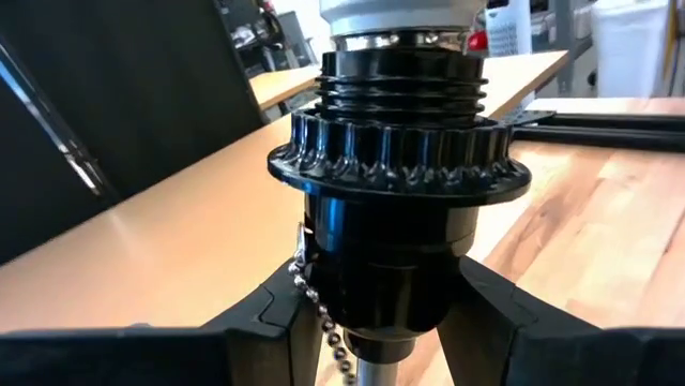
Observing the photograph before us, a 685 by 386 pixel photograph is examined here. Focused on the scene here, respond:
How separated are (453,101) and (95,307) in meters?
0.73

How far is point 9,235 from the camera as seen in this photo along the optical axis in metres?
0.92

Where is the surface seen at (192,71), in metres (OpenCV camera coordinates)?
(-0.470, -0.380, 1.054)

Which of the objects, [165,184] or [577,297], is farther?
[165,184]

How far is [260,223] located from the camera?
2.164 ft

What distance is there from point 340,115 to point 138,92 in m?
1.12

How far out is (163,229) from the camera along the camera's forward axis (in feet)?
2.62

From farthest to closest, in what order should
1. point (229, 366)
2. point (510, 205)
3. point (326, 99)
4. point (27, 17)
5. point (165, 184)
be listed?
point (165, 184) → point (27, 17) → point (510, 205) → point (326, 99) → point (229, 366)

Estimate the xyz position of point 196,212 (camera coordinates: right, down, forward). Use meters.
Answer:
(-0.354, 0.041, 0.820)

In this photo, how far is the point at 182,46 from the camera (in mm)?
1024

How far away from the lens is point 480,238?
43.5 centimetres

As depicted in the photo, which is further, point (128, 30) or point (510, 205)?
point (128, 30)

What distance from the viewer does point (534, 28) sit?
7.465 feet

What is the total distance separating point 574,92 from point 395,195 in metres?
2.61

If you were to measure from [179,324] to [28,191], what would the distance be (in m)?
0.78

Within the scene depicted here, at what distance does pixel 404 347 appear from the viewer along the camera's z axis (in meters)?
0.09

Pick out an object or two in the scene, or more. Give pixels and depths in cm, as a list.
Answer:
- black socket (390, 161): 6.8 cm

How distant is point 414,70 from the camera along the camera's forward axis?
0.07 metres
